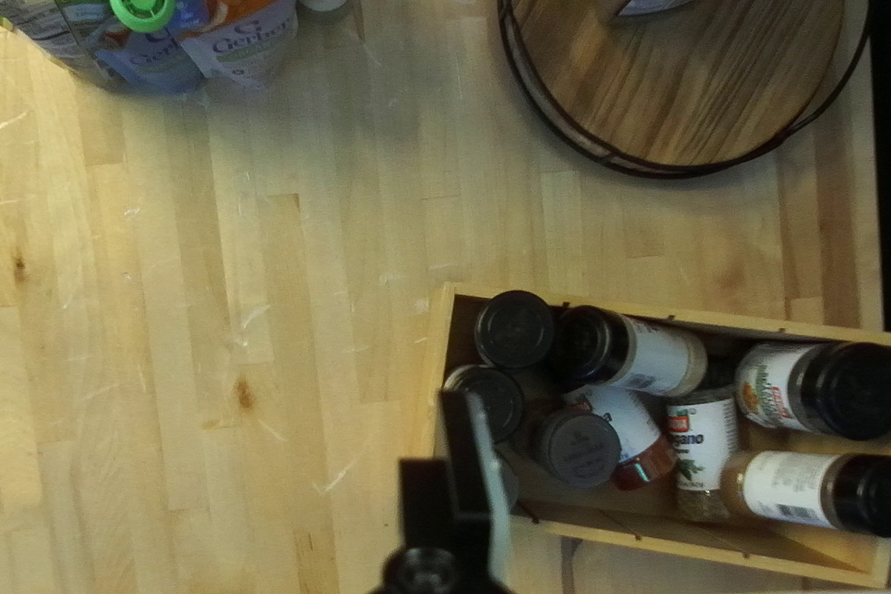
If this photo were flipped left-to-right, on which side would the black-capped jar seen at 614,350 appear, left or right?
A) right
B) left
B
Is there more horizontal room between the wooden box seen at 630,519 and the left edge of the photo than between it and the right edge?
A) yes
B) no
A
